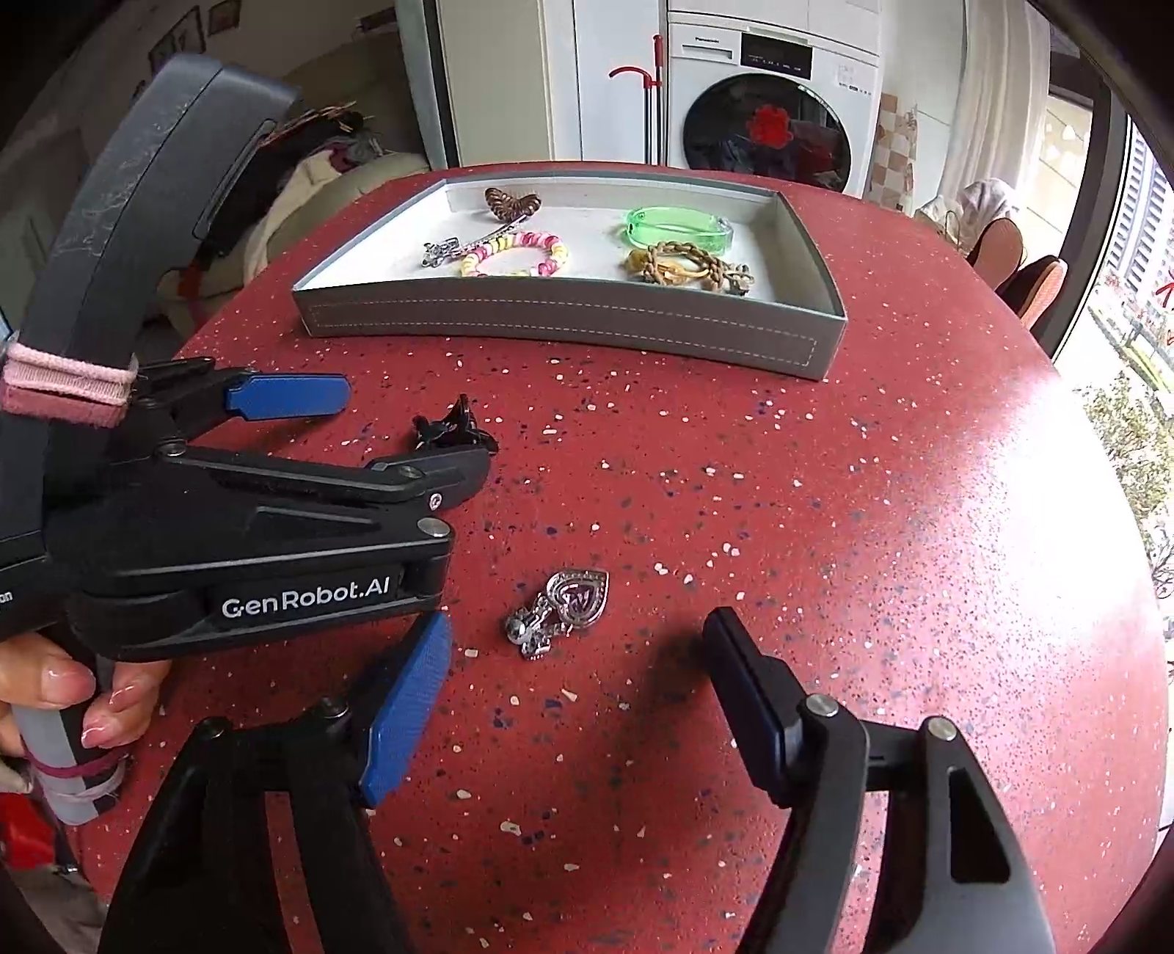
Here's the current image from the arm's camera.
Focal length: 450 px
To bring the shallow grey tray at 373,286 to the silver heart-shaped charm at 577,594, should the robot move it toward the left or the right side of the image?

Right

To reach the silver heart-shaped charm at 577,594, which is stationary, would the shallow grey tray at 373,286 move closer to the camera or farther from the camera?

Closer

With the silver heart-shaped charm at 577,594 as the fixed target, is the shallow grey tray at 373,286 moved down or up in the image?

Down

